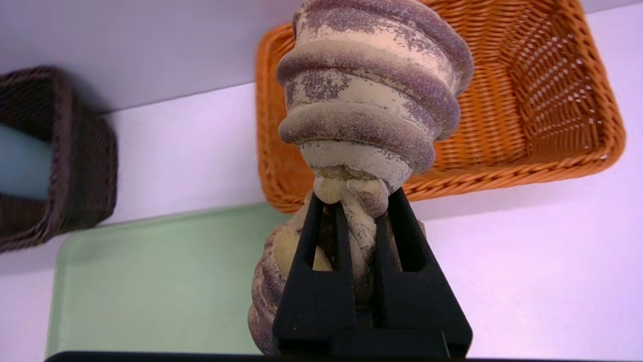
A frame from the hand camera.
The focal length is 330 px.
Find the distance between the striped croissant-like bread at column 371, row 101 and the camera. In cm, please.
8.1
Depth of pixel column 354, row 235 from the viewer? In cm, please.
8.8
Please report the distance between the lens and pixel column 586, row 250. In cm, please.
30.8
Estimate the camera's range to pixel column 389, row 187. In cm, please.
8.8
